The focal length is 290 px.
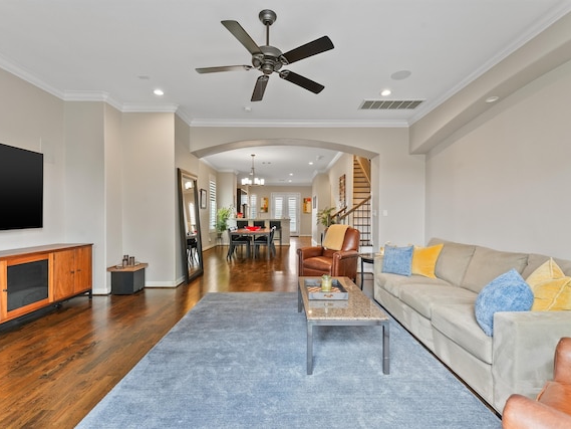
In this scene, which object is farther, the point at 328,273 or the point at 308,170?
the point at 308,170

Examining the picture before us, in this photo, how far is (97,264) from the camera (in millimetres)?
4235

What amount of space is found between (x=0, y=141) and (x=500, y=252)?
550 centimetres

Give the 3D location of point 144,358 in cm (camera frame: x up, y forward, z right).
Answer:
(-119, 241, -118)

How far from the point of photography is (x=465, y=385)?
6.77ft

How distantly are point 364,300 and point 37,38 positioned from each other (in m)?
4.05

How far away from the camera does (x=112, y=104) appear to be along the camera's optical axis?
4.37 meters

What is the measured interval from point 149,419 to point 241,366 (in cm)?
73

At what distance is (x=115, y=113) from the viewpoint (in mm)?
4465

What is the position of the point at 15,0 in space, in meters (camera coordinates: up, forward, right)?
(1.74, 2.36, -2.20)

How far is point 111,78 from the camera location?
372cm

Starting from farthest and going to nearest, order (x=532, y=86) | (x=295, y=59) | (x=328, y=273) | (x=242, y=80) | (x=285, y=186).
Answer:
(x=285, y=186) → (x=328, y=273) → (x=242, y=80) → (x=532, y=86) → (x=295, y=59)

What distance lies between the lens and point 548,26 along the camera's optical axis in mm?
2483

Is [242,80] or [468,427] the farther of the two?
[242,80]

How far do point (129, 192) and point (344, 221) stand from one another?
5877 millimetres

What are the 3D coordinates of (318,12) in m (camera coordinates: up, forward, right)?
(1.72, 2.49, 0.28)

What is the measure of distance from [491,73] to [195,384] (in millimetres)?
4127

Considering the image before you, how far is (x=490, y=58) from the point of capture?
124 inches

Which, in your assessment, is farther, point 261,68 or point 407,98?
point 407,98

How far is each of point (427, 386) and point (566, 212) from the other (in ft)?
6.56

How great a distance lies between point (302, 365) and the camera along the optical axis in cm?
228

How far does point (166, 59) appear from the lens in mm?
3275

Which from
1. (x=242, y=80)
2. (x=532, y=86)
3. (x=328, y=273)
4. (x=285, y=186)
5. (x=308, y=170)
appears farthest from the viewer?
(x=285, y=186)
